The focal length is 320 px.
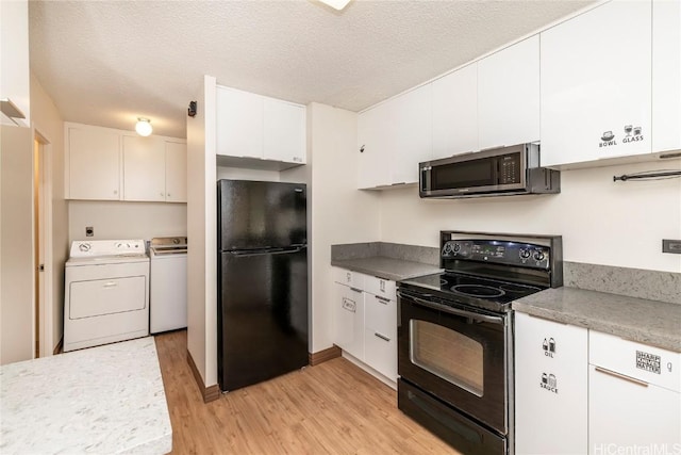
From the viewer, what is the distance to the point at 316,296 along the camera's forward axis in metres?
2.82

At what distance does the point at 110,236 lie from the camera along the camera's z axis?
3.74 m

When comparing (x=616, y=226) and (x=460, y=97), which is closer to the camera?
(x=616, y=226)

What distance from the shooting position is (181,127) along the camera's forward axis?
345cm

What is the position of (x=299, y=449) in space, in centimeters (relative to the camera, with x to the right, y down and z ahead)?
(-23, 127, 181)

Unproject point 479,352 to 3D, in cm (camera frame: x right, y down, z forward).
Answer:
(73, 65, 165)

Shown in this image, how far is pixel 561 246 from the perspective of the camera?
6.25 feet

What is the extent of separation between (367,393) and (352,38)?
238 cm

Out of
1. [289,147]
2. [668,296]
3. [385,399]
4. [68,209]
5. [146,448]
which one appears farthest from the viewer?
[68,209]

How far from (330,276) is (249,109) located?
1585mm

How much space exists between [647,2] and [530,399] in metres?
1.86

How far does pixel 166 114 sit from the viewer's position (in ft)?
10.0

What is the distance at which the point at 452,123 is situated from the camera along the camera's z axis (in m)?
2.18

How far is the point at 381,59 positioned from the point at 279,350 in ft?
7.53

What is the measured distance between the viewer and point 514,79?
185 cm

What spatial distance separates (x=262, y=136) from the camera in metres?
2.61

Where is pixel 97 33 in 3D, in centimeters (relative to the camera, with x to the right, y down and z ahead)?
(-134, -107, 174)

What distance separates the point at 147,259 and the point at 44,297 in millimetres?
884

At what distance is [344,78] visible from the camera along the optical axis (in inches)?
90.8

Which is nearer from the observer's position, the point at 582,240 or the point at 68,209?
the point at 582,240

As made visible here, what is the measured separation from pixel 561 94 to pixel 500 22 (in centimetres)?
49

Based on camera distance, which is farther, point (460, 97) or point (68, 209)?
point (68, 209)

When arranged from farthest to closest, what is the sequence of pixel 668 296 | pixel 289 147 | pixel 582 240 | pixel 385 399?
pixel 289 147 → pixel 385 399 → pixel 582 240 → pixel 668 296
